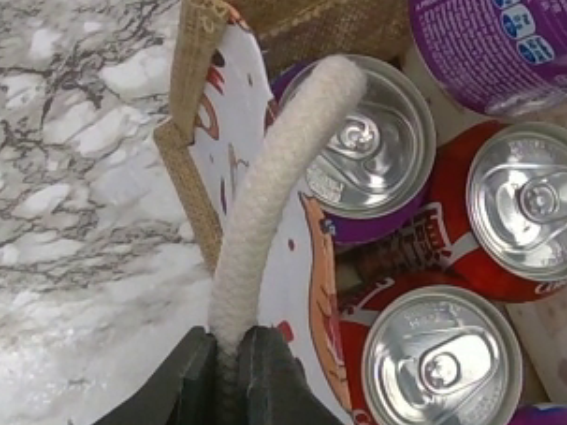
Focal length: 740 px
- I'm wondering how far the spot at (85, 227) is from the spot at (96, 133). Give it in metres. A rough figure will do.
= 0.04
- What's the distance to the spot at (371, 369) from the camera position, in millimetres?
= 224
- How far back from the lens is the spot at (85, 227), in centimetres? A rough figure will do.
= 33
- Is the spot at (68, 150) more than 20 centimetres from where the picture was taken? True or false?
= true
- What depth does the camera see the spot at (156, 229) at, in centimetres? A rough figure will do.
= 33
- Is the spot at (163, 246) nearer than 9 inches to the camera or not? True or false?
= false
